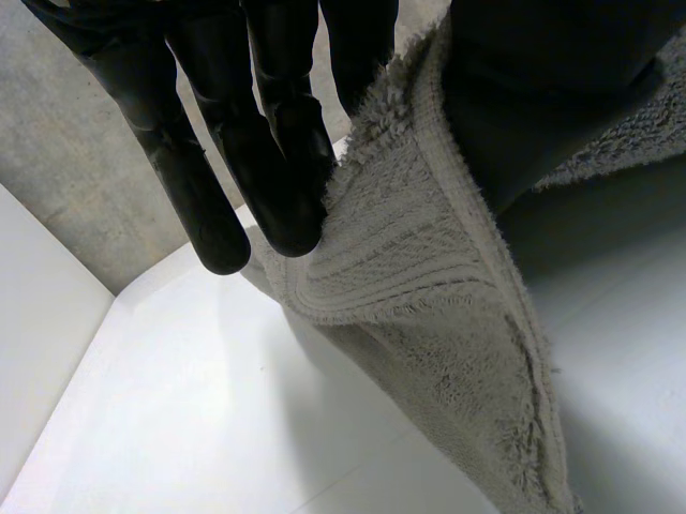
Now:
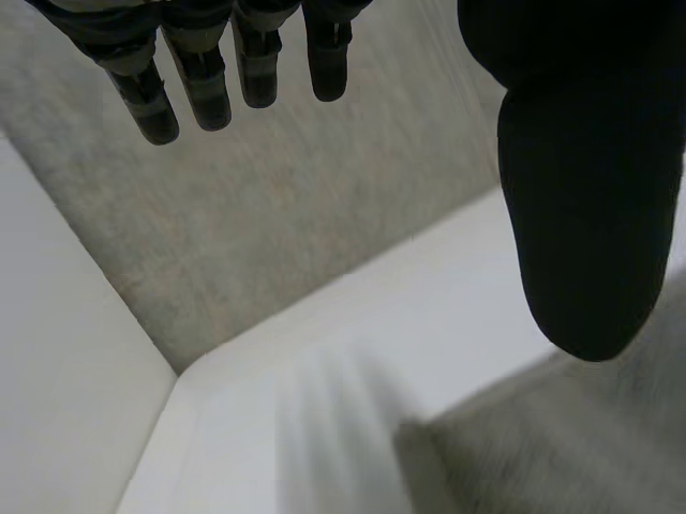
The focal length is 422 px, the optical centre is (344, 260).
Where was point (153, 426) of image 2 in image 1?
[92, 338]
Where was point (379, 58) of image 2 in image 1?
out of view
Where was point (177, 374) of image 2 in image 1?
[114, 295]
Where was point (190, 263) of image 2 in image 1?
[111, 187]
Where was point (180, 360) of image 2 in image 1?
[116, 282]
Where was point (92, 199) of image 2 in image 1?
out of view
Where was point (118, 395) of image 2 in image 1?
[51, 311]
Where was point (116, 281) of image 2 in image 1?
[36, 210]
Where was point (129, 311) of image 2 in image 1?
[55, 238]
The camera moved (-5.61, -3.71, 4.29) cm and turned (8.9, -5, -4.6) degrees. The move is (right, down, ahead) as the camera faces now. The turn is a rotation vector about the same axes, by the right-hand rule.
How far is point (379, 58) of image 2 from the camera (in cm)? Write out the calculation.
Same point in image 1: out of view, so can't triangulate
Estimated depth ~ 57.4 cm
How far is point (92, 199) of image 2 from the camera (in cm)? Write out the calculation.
Same point in image 1: out of view, so can't triangulate
Estimated depth ~ 55.1 cm
